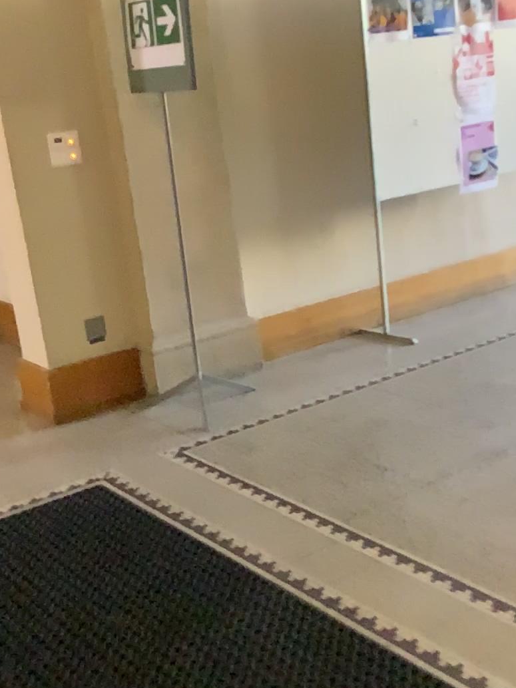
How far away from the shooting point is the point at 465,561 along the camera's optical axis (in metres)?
3.17

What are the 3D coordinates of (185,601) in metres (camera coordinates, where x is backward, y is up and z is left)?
(-3.15, -0.76, 0.21)

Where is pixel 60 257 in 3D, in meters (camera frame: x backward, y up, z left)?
(-4.82, 0.39, 0.88)

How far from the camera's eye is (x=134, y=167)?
4.83 meters

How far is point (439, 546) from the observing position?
328cm

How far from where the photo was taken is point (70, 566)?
11.4 ft

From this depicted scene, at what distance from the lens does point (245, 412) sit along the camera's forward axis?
470cm

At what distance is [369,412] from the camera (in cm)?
452

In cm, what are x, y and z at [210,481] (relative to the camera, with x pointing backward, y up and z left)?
(-402, -52, 18)

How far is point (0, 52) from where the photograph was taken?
450cm

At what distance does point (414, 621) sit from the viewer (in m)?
2.87

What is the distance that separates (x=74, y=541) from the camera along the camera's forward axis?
364 centimetres
